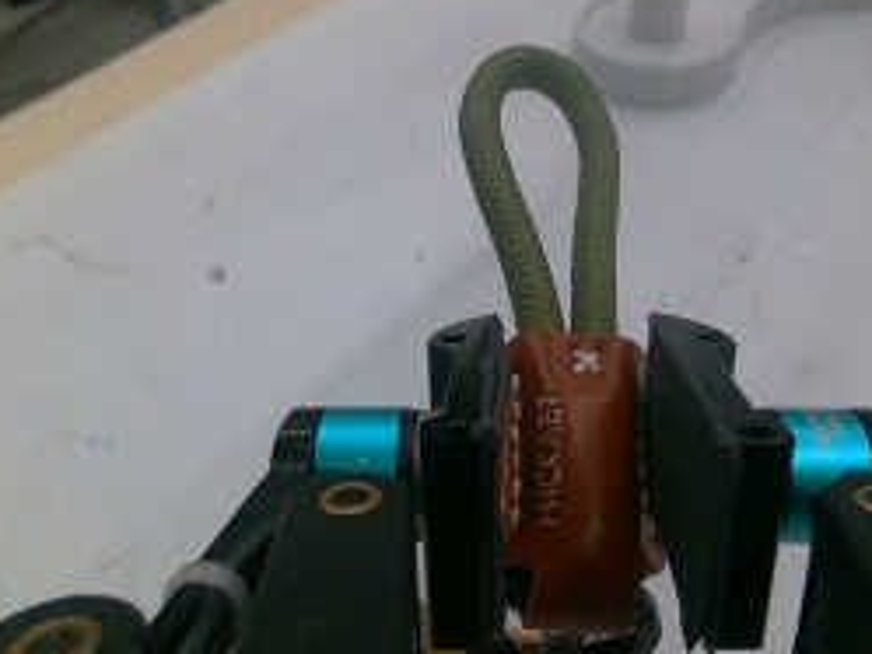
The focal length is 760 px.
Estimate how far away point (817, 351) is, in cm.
19.3
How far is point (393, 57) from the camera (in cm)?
28.7
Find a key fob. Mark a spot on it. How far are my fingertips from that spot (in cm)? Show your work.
Where the fingertips would meet: at (573, 424), depth: about 11.4 cm
Key fob: at (572, 480), depth: about 9.6 cm
Forward = object depth - fingertip depth = 9.6 - 11.4 = -1.8 cm
Right of the fingertips: about -0.1 cm
Down from the fingertips: about 0.6 cm
Distance = sqrt(forward^2 + right^2 + down^2) = sqrt((-1.8)^2 + (-0.1)^2 + 0.6^2) = 1.9 cm
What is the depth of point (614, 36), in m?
0.26
